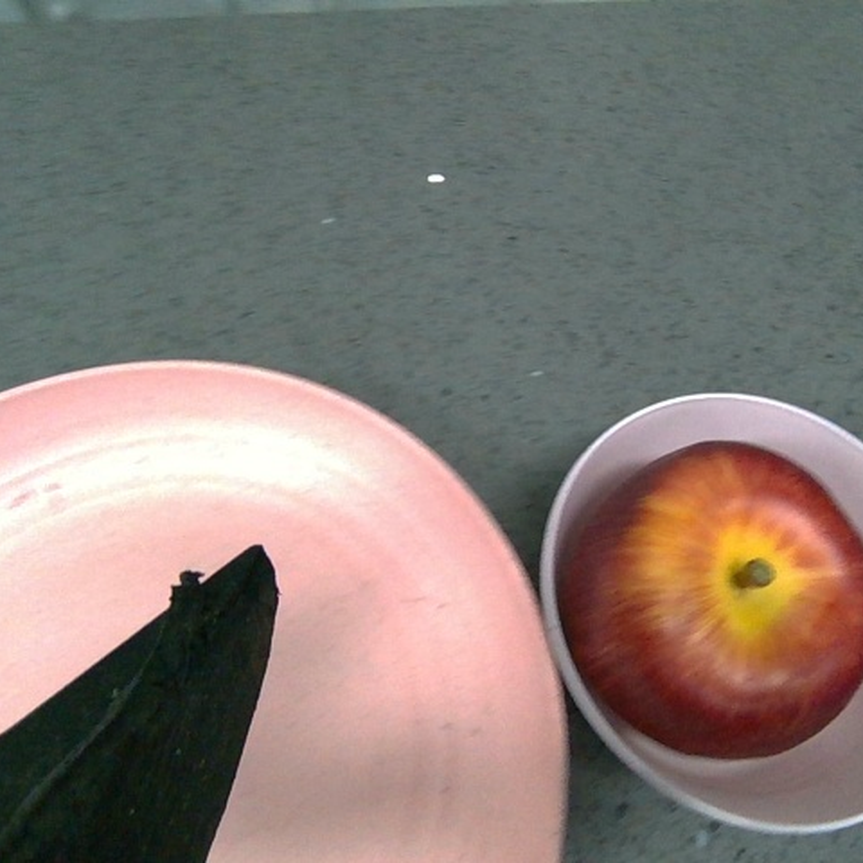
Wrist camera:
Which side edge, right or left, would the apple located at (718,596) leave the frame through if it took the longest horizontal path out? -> Left.
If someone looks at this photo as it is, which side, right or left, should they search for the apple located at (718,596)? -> Right.
